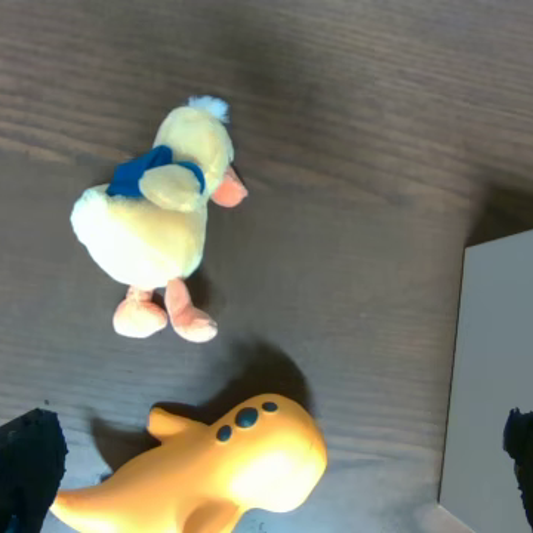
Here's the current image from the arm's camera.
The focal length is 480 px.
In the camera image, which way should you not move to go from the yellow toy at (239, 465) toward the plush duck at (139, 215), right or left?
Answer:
Right
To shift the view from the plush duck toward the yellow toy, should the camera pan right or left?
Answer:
Right
